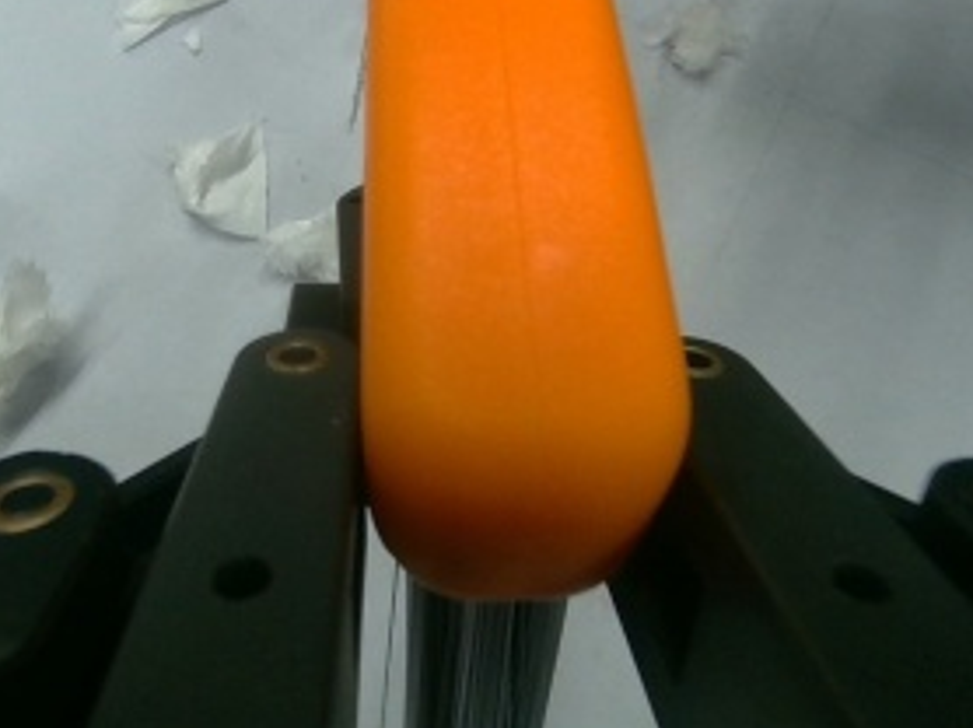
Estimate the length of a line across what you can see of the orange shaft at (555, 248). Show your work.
Real size ≈ 3.0 cm
Opposite edges: (365, 248), (663, 248)
Size in the image = 663 - 365 = 298 px
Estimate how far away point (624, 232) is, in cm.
7.5
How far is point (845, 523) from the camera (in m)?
0.06
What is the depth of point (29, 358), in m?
0.20
